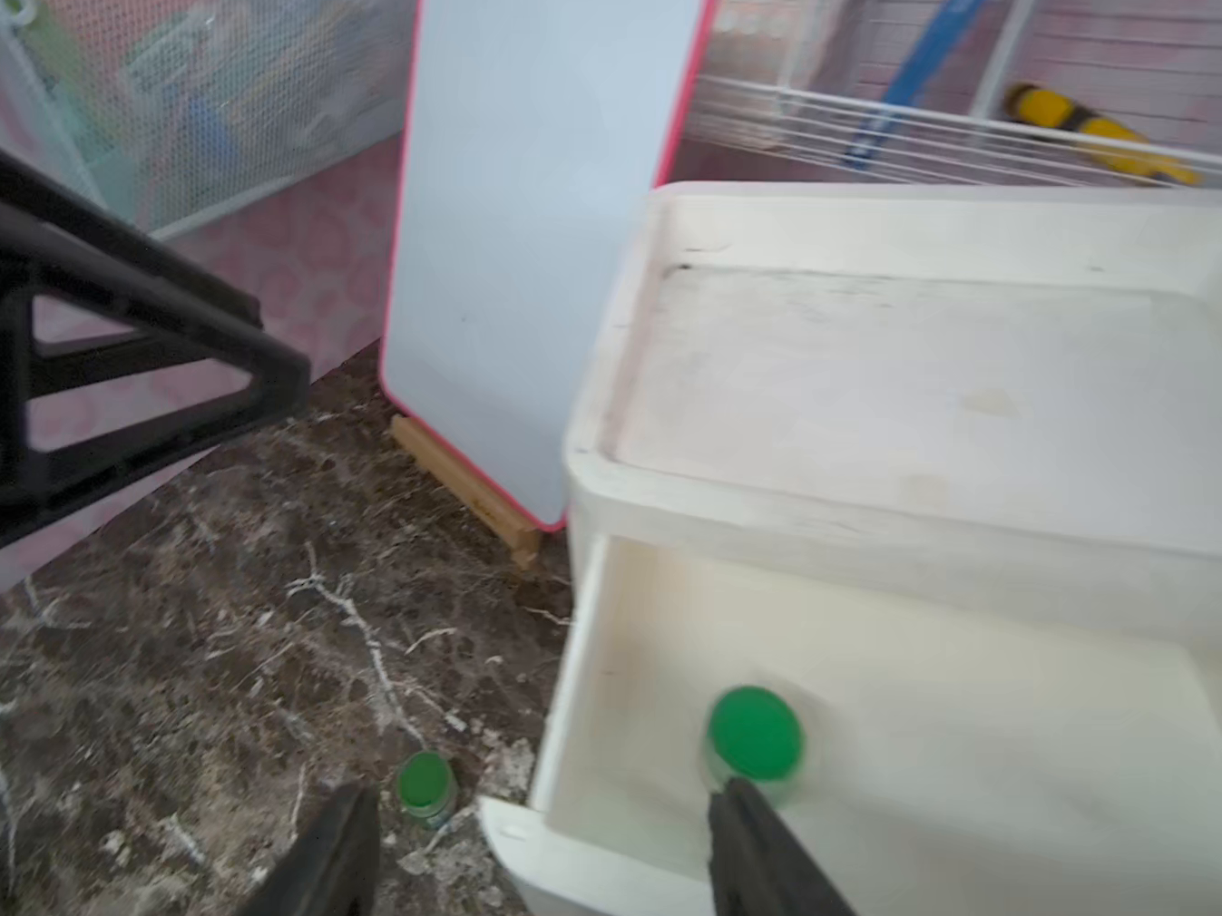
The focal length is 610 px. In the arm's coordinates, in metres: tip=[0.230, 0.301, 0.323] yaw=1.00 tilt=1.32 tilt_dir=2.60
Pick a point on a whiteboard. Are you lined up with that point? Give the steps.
Whiteboard: at (561, 32)
Going straight down, the gripper lands: below the picture
Error right in the picture ≈ 0.018 m
Error up in the picture ≈ 0.426 m
Picture right, in the arm's axes = (cos(yaw), sin(yaw)) = (cos(1.00), sin(1.00)) = (0.540, 0.841)
Picture up, in the arm's axes = (-sin(yaw), cos(yaw)) = (-0.841, 0.540)
Move = error right * picture right + error up * picture up = 0.018 * (0.540, 0.841) + 0.426 * (-0.841, 0.540) = (-0.349, 0.245) m
Target = tip + move = (0.230, 0.301) + (-0.349, 0.245) = (-0.119, 0.546) m
Length of the move = sqrt((-0.349)^2 + 0.245^2) = 0.426 m
Lined up (within 0.02 m)? 0.426 >= 0.02, so no
